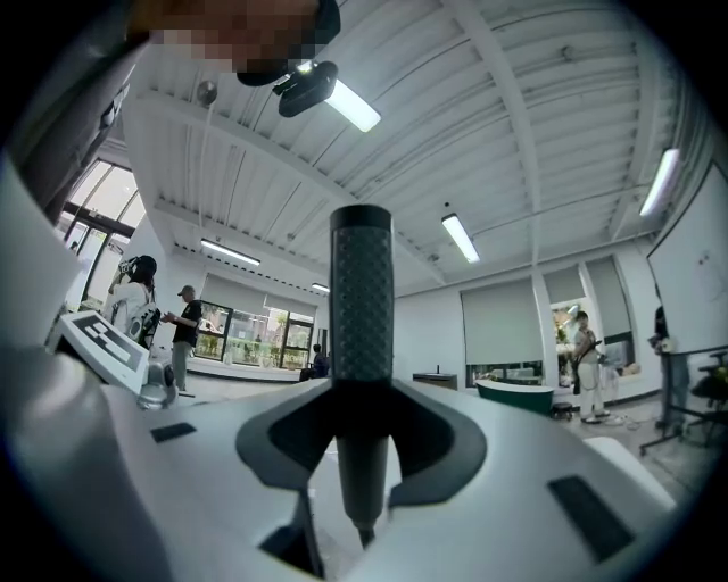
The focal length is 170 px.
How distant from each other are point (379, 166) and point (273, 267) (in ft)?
11.02

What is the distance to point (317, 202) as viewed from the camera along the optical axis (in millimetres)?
1988

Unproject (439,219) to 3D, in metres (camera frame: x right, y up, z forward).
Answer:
(1.013, 0.985, 2.107)

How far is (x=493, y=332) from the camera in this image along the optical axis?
279.0 centimetres

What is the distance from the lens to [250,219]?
7.362 feet

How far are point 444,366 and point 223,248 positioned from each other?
187.07 inches

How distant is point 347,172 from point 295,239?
1.55m

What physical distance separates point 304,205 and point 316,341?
4252 mm

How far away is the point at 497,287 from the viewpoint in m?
2.92

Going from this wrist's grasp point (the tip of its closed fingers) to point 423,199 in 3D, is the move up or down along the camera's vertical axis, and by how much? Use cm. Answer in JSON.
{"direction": "up", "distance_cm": 115.9}

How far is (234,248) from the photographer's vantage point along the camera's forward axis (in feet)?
9.68

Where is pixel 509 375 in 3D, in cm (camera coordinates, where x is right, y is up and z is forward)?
(261.2, -150.1, 237.8)

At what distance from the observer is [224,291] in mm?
3820

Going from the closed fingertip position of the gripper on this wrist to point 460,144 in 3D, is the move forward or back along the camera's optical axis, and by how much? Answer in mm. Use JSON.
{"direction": "forward", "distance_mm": 1042}

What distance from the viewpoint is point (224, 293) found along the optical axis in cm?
381.3

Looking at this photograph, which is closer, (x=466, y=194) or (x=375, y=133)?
(x=375, y=133)

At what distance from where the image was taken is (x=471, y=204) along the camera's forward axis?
1.77 metres

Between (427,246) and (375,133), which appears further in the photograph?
(427,246)

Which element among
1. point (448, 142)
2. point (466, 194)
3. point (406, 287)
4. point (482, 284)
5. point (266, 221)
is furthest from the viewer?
point (406, 287)

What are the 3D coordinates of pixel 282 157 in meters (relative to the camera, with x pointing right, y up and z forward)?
(-0.784, 1.299, 1.299)

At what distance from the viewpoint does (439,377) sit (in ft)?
8.82

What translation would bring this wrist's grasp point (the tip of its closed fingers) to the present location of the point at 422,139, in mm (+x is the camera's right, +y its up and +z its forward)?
(521, 1417, 1070)

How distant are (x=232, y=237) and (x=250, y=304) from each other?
7.891 ft

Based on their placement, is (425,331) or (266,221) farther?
(425,331)

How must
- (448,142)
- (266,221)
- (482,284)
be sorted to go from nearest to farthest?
(448,142), (266,221), (482,284)

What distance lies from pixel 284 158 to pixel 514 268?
4.03 metres

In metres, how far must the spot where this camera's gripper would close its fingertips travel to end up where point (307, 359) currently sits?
5.64
